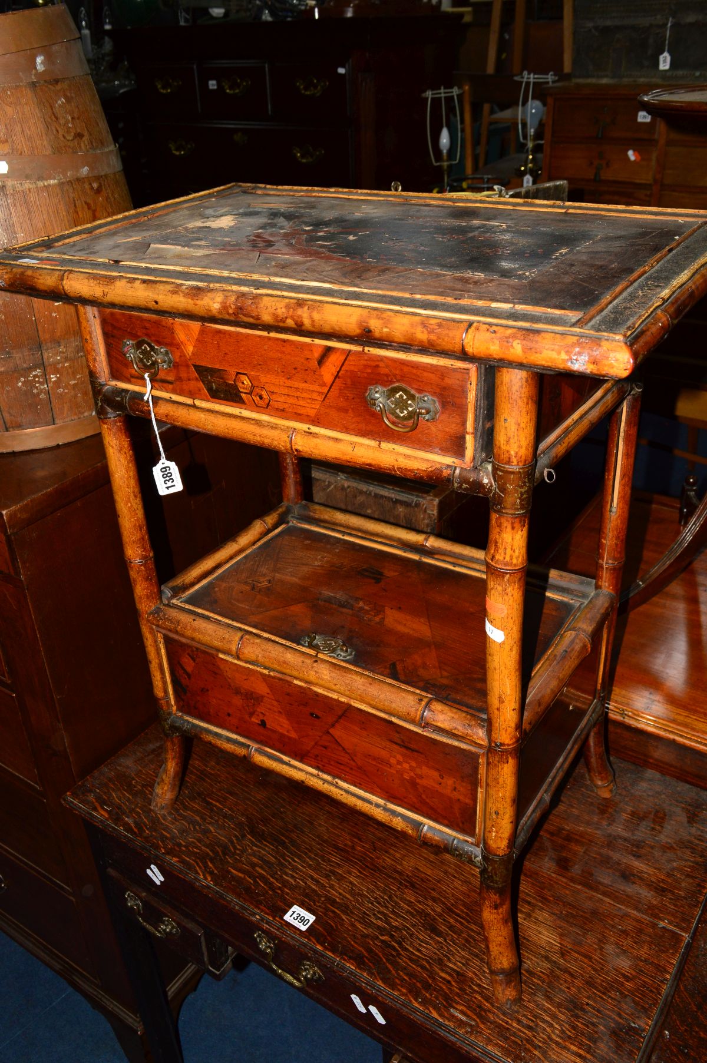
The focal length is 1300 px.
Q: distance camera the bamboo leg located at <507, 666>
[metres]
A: 1.34 m or so.
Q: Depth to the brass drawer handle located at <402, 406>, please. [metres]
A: It's roughly 1.26 m from the lens.
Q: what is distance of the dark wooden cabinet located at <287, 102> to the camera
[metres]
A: Its depth is about 3.68 m.
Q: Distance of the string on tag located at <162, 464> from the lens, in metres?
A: The depth is 1.50 m.
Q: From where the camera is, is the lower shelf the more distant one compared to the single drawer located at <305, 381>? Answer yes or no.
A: yes
